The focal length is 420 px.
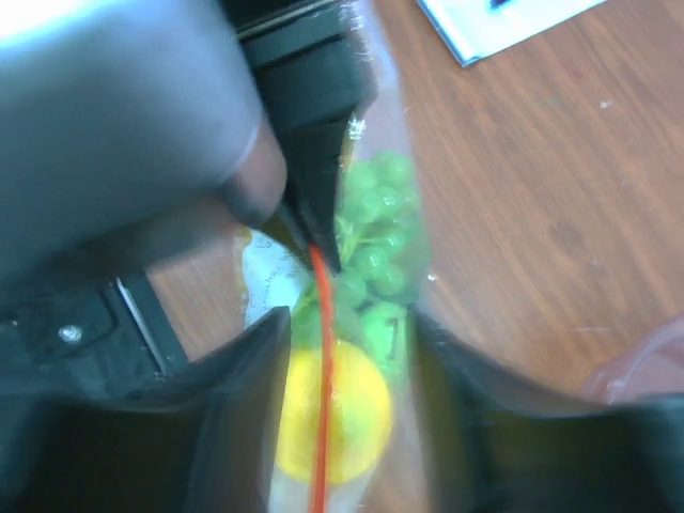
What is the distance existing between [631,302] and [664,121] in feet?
0.676

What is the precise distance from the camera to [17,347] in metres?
0.354

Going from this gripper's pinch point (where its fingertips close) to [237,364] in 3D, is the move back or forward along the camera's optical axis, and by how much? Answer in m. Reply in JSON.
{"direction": "back", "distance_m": 0.058}

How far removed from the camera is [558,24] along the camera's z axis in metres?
0.460

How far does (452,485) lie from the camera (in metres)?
0.080

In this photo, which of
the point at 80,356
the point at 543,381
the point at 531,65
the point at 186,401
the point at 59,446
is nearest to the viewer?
the point at 59,446

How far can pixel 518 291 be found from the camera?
0.401m

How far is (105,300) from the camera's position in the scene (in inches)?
14.56

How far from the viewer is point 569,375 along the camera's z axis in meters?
0.390

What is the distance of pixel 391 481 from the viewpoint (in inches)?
14.23

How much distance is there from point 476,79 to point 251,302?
1.188 ft

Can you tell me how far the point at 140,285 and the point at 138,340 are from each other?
49mm

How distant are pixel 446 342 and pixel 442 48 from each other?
42.5cm

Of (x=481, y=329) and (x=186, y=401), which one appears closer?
(x=186, y=401)

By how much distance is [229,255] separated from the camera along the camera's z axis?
38.7 centimetres

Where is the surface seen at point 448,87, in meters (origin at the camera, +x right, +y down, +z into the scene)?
(0.102, -0.183, 0.436)

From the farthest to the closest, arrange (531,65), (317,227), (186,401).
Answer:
(531,65)
(317,227)
(186,401)

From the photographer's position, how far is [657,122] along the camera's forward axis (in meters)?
0.446

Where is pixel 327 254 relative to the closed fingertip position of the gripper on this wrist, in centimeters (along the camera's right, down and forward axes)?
(-0.8, -2.1, 1.9)

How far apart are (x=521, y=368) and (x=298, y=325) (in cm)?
28.1

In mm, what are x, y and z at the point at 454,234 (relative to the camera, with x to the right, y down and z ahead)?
(101, -28, 407)

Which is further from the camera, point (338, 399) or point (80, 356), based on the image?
point (80, 356)

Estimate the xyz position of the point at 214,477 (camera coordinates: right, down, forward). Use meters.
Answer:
(-0.022, 0.034, 0.067)

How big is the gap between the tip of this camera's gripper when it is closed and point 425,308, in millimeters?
254

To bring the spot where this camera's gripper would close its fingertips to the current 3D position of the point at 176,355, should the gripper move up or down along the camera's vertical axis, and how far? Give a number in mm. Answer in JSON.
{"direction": "down", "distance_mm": 64}

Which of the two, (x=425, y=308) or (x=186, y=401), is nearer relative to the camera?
(x=186, y=401)

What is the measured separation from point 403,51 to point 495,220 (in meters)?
0.202
